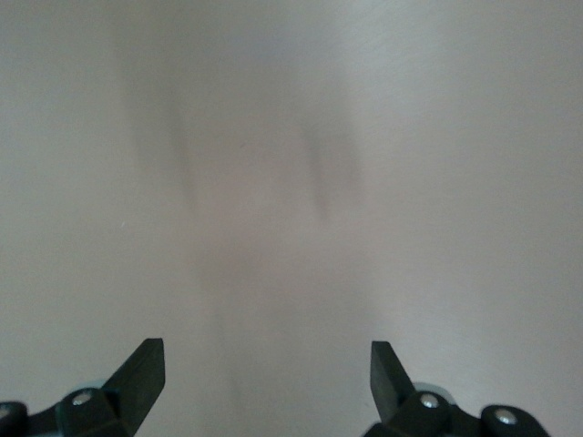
Question: What is the distance between the camera and point (96,238), in m? Tell me briefly.
Answer: Point (96,238) sits about 0.273 metres away.

Question: Of the two, point (449,115) and point (81,407), which is closest to the camera? Tell me briefly.
Answer: Point (81,407) is nearer the lens.

Question: Along the viewing direction, how far away is point (563,330), in m? Tell me briefly.
Answer: 0.232 metres from the camera.

Question: is point (264,132) further away than 0.12 metres from cam
(yes/no)
Answer: Yes

